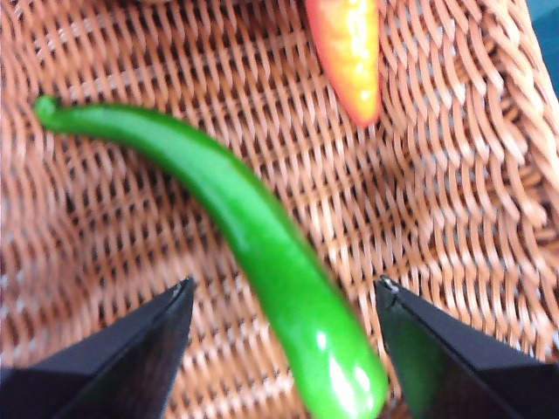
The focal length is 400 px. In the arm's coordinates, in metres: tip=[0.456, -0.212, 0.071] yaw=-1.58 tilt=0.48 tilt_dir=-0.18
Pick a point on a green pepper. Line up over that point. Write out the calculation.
Green pepper: at (263, 236)
Going straight down, the gripper lands at: (286, 301)
Offset right in the picture ≈ -0.008 m
Offset up in the picture ≈ 0.022 m
Picture right, in the arm's axes = (cos(yaw), sin(yaw)) = (cos(-1.58), sin(-1.58)) = (-0.009, -1.000)
Picture up, in the arm's axes = (-sin(yaw), cos(yaw)) = (1.000, -0.009)
Move = offset right · picture right + offset up · picture up = -0.008 · (-0.009, -1.000) + 0.022 · (1.000, -0.009) = (0.022, 0.008) m
Target = tip + move = (0.456, -0.212) + (0.022, 0.008) = (0.478, -0.204) m
Distance to move = √(0.022² + 0.008²) = 0.023 m
Lined up already (within 0.02 m)? 0.023 ≥ 0.02, so no
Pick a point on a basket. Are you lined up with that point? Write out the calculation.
Basket: at (454, 175)
Going straight down, the gripper lands at: (286, 301)
Offset right in the picture ≈ 0.063 m
Offset up in the picture ≈ 0.045 m
Picture right, in the arm's axes = (cos(yaw), sin(yaw)) = (cos(-1.58), sin(-1.58)) = (-0.009, -1.000)
Picture up, in the arm's axes = (-sin(yaw), cos(yaw)) = (1.000, -0.009)
Move = offset right · picture right + offset up · picture up = 0.063 · (-0.009, -1.000) + 0.045 · (1.000, -0.009) = (0.044, -0.063) m
Target = tip + move = (0.456, -0.212) + (0.044, -0.063) = (0.500, -0.275) m
Distance to move = √(0.044² + (-0.063)²) = 0.077 m
Lined up (within 0.02 m)? 0.077 ≥ 0.02, so no
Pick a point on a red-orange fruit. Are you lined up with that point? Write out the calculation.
Red-orange fruit: at (348, 52)
Going straight down, the gripper lands at: (286, 301)
Offset right in the picture ≈ 0.023 m
Offset up in the picture ≈ 0.090 m
Picture right, in the arm's axes = (cos(yaw), sin(yaw)) = (cos(-1.58), sin(-1.58)) = (-0.009, -1.000)
Picture up, in the arm's axes = (-sin(yaw), cos(yaw)) = (1.000, -0.009)
Move = offset right · picture right + offset up · picture up = 0.023 · (-0.009, -1.000) + 0.090 · (1.000, -0.009) = (0.090, -0.024) m
Target = tip + move = (0.456, -0.212) + (0.090, -0.024) = (0.546, -0.236) m
Distance to move = √(0.090² + (-0.024)²) = 0.093 m
Lined up (within 0.02 m)? 0.093 ≥ 0.02, so no
